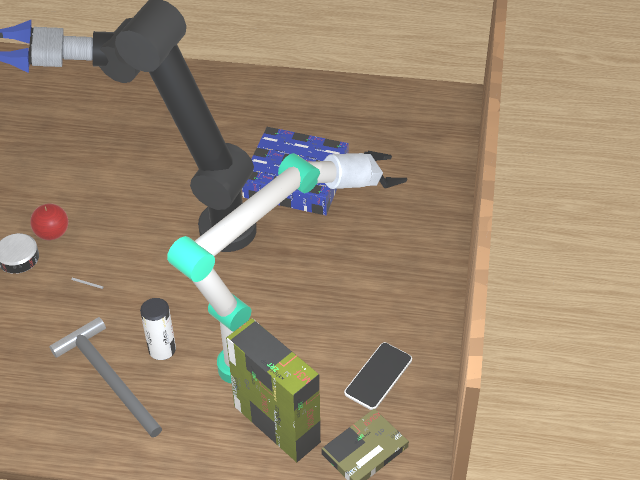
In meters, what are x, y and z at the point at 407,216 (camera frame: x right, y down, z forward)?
(0.185, -0.050, 2.535)

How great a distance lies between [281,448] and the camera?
2166 millimetres

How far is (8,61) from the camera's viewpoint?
238.0 cm

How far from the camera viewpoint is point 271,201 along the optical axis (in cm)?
211.4

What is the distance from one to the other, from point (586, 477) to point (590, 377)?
1.012ft

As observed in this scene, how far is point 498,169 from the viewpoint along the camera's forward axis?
12.272 ft

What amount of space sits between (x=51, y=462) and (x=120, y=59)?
795mm

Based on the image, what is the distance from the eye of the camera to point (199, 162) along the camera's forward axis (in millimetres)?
2329

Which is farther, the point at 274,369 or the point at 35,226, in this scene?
the point at 35,226

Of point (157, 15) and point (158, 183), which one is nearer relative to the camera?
point (157, 15)

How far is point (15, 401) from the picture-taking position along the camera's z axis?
2.242 m

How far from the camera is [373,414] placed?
218.8cm

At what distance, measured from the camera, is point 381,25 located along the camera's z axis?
4207 millimetres

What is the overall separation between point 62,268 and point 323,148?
1.996ft

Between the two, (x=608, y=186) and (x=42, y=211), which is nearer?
(x=42, y=211)

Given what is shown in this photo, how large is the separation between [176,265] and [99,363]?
0.415 metres

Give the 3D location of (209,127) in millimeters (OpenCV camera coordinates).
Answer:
(-211, -215, 2287)
